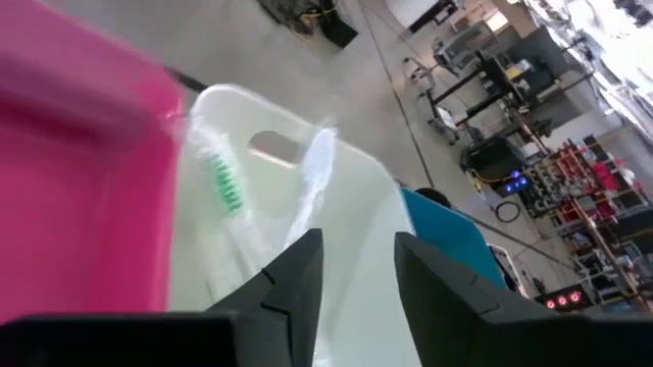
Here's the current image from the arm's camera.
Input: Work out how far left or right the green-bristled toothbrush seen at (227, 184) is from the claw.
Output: My estimate is 5.1 cm to the left.
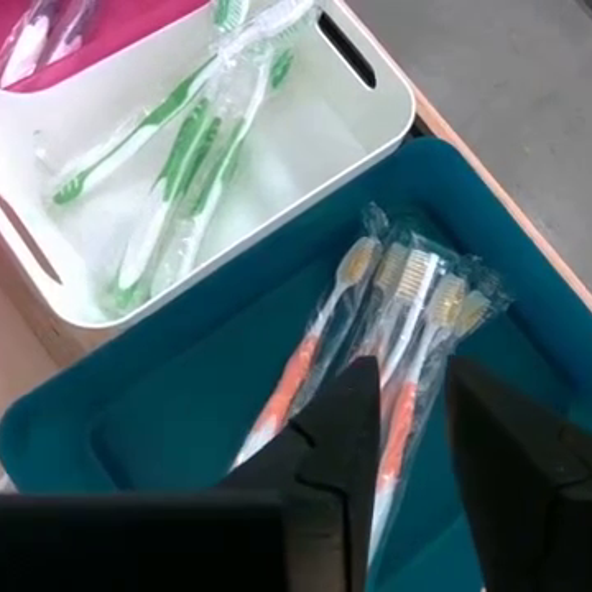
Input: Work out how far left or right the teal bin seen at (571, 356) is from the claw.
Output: My estimate is 9.9 cm to the right.
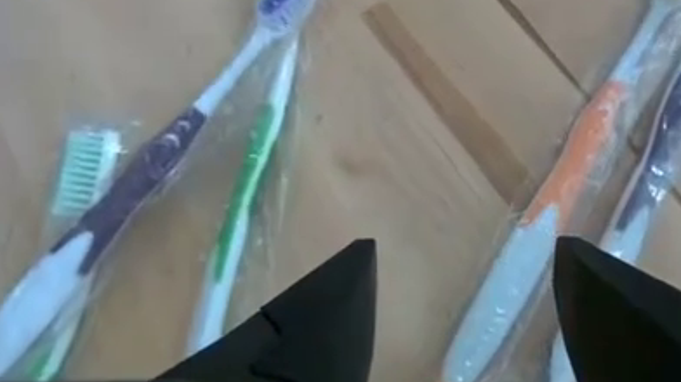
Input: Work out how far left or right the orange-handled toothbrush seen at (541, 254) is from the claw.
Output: My estimate is 2.4 cm to the right.
